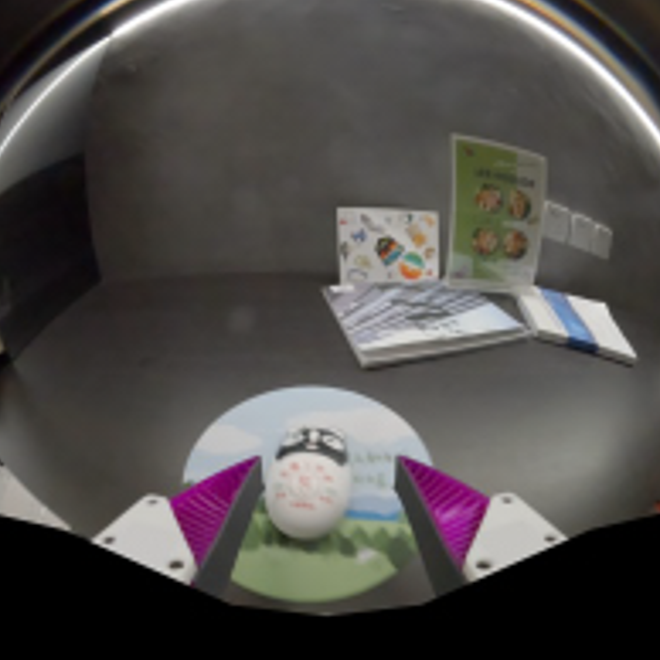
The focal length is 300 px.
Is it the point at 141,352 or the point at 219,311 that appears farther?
the point at 219,311

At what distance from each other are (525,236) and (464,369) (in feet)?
1.157

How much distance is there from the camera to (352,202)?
22.36 inches

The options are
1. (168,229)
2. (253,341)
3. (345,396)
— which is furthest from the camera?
(168,229)

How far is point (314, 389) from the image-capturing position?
32.2cm

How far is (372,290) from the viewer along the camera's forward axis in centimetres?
53.4

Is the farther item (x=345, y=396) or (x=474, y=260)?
(x=474, y=260)

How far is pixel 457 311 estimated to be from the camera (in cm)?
47.2

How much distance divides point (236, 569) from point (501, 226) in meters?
0.644

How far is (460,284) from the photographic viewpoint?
0.557 metres

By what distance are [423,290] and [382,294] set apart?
86mm

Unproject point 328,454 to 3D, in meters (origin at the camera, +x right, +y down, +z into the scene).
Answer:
(-0.001, 0.094, 0.212)

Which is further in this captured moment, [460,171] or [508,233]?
[508,233]

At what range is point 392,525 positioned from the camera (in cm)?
18.6

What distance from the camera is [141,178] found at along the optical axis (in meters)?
0.542

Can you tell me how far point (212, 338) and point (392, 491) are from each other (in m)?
0.333

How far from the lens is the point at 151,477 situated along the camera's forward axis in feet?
0.703

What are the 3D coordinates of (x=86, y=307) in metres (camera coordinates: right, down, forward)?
(-0.608, -0.066, 0.554)

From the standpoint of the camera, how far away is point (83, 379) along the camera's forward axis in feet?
1.078

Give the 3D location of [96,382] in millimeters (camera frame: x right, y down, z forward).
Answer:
(-337, 71, 325)

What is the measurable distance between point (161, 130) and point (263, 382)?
632 mm

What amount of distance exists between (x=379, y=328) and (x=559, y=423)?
283mm

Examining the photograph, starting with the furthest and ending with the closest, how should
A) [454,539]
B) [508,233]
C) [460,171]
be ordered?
[508,233], [460,171], [454,539]
